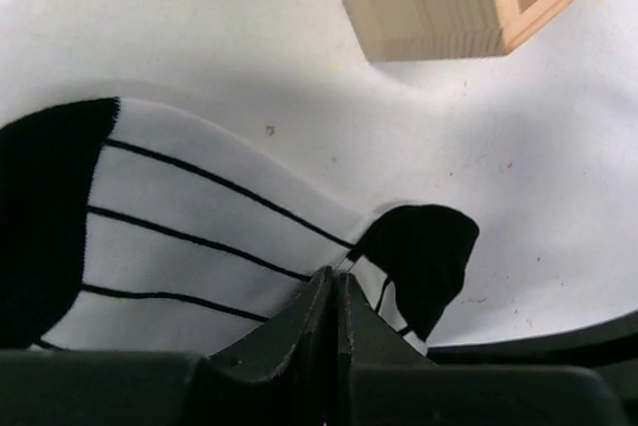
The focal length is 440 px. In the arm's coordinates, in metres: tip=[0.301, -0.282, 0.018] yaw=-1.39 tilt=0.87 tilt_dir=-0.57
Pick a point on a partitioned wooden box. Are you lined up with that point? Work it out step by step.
Partitioned wooden box: pixel (416, 8)
Going straight down, the gripper lands at: (334, 281)
Offset right in the image ≈ 0.009 m
Offset up in the image ≈ 0.083 m
Image right, in the arm's axes = (cos(yaw), sin(yaw)) = (cos(-1.39), sin(-1.39)) = (0.180, -0.984)
Image up, in the arm's axes = (-sin(yaw), cos(yaw)) = (0.984, 0.180)
Move = offset right × image right + offset up × image up = 0.009 × (0.180, -0.984) + 0.083 × (0.984, 0.180) = (0.083, 0.006) m
Goal = tip + move = (0.301, -0.282) + (0.083, 0.006) = (0.384, -0.276) m
Distance to move = √(0.083² + 0.006²) = 0.083 m
Lined up (within 0.02 m)? 0.083 ≥ 0.02, so no
